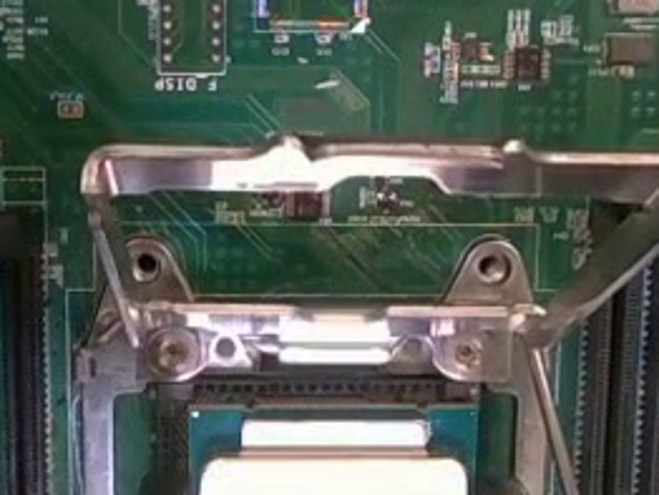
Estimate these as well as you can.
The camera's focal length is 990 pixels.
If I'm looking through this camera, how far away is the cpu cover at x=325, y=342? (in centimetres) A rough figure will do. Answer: 15
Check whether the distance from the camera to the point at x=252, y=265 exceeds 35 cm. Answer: No.
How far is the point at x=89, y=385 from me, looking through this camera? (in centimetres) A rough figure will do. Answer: 15
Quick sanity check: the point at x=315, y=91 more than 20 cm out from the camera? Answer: No.
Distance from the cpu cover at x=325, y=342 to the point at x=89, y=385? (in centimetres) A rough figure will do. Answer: 4
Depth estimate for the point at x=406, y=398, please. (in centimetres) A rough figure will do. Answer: 16
